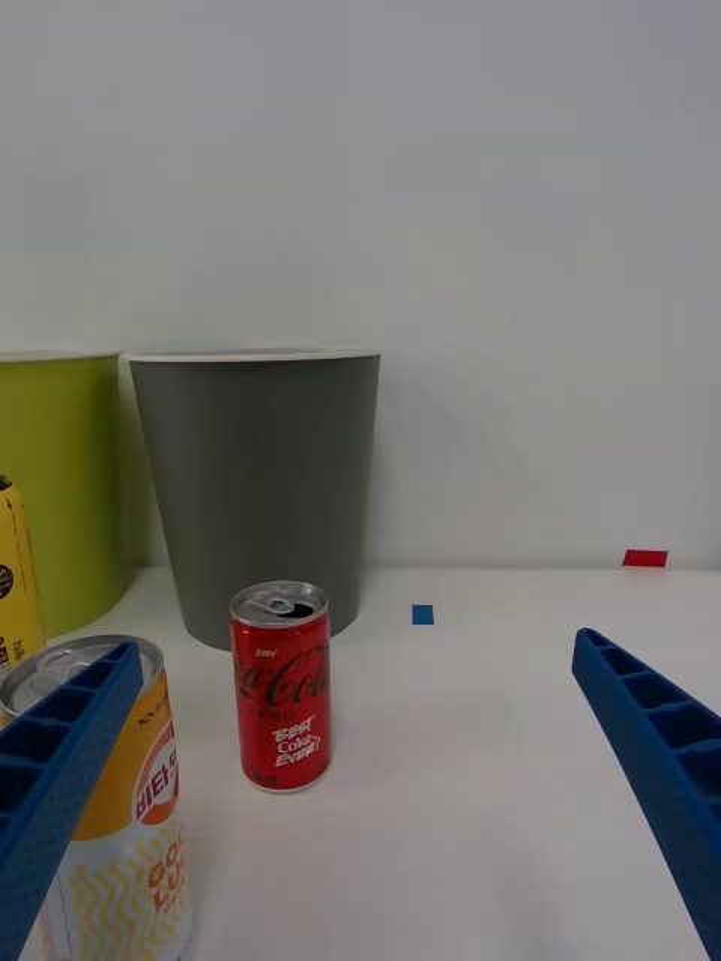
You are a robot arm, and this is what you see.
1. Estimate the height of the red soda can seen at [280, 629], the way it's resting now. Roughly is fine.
roughly 4 inches
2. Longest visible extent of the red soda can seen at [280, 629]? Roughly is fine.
roughly 4 inches
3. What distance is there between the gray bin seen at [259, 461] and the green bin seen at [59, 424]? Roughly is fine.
roughly 6 inches
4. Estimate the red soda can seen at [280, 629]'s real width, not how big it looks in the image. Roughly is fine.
roughly 2 inches
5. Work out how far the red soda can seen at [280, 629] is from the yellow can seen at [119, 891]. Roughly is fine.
roughly 5 inches
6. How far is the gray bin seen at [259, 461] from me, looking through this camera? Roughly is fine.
roughly 16 inches
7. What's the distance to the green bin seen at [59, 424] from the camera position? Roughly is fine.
roughly 18 inches
